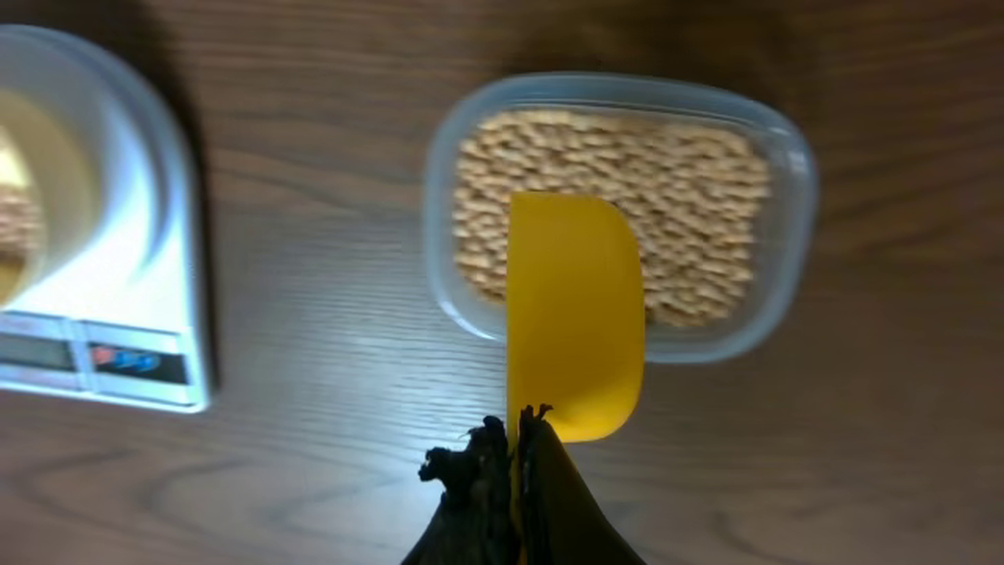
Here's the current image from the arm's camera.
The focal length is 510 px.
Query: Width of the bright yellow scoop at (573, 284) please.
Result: Probably around 32 mm.
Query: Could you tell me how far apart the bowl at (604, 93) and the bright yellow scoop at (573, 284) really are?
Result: I get 122 mm.
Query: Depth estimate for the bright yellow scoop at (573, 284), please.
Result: Estimated at 116 mm.
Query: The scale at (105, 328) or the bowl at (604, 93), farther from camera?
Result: It would be the scale.
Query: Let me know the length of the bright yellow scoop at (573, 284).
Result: around 57 mm
